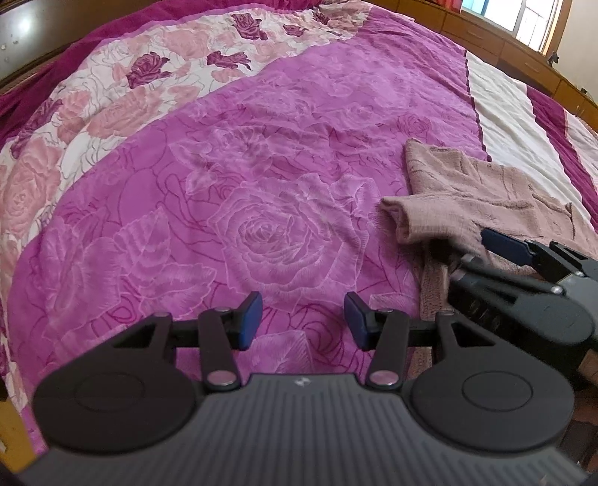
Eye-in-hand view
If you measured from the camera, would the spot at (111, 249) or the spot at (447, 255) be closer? spot at (111, 249)
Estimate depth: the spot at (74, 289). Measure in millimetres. 140
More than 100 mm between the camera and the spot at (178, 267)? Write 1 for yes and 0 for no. 1
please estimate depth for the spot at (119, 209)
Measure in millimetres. 189
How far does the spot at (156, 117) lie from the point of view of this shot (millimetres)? 287
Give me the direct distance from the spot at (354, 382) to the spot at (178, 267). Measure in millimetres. 153
